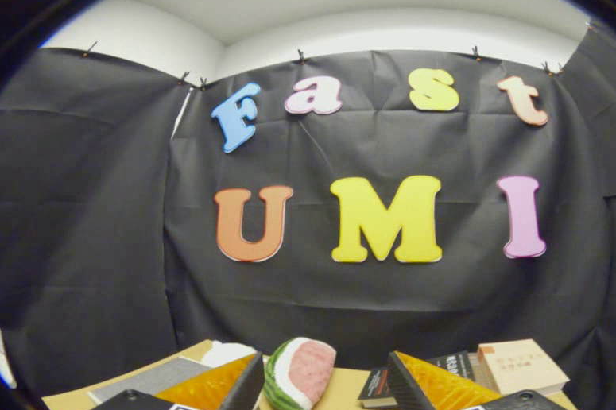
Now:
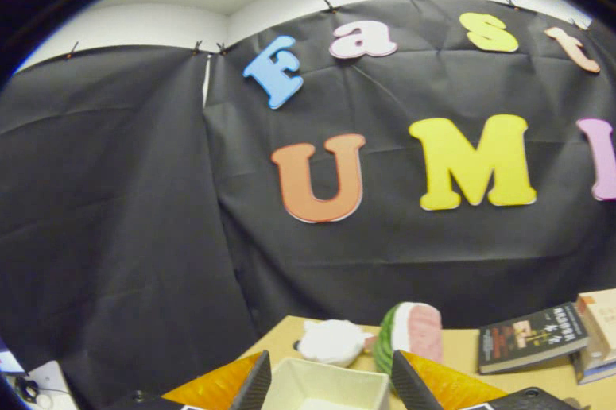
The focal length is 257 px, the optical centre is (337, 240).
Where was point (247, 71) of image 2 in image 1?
[215, 113]
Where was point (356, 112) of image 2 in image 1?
[291, 165]
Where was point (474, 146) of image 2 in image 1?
[386, 206]
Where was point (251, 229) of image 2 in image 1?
[185, 258]
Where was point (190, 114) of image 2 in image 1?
[158, 142]
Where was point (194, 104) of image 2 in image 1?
[164, 134]
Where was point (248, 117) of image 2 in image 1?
[204, 155]
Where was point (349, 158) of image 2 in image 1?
[277, 207]
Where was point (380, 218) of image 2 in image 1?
[295, 264]
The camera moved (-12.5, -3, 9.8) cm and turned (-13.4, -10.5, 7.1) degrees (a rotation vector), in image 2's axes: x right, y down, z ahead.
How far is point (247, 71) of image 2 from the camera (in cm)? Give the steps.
In image 1: (215, 113)
Lens distortion: too large to triangulate
Depth ≈ 86.0 cm
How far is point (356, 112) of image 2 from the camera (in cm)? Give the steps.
In image 1: (291, 165)
Lens distortion: too large to triangulate
Depth ≈ 74.4 cm
